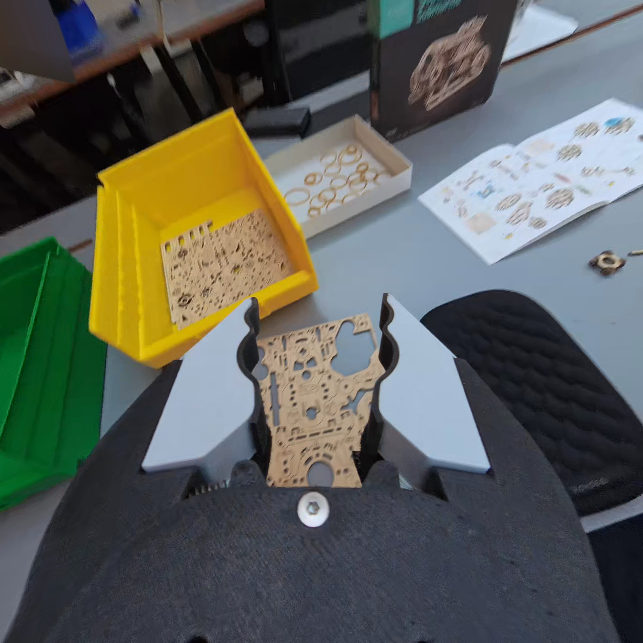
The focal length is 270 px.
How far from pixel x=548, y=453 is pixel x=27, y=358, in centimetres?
46.1 centimetres
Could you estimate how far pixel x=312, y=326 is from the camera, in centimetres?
31.6 centimetres
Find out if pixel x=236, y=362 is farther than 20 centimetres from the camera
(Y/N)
N
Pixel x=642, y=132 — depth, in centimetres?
34.2 centimetres
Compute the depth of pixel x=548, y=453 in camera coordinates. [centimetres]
19.9 centimetres
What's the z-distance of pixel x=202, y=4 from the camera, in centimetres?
127.3 centimetres
